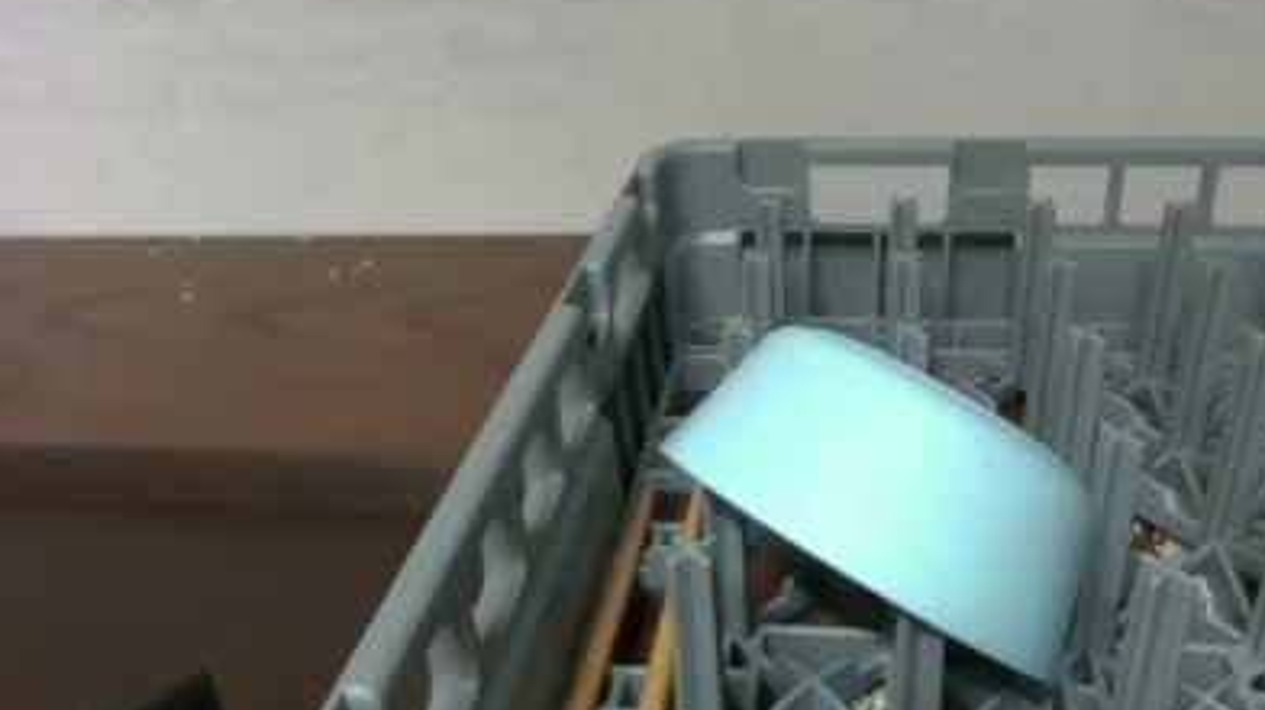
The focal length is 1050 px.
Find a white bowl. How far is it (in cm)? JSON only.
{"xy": [827, 440], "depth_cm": 23.6}
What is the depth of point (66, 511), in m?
0.41
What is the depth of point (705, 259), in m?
0.48
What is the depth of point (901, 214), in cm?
46.4
